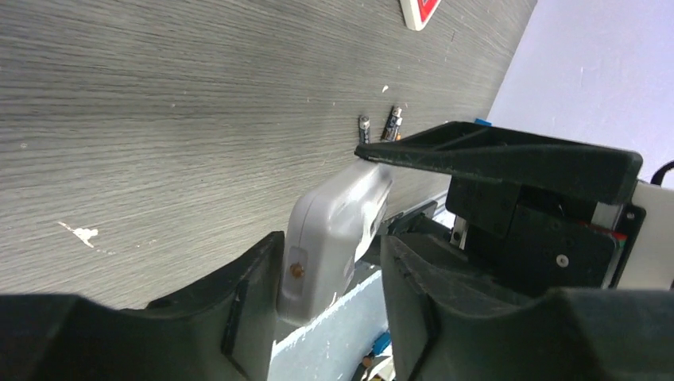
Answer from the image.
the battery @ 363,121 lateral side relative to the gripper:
Right.
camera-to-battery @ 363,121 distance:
33.4 centimetres.
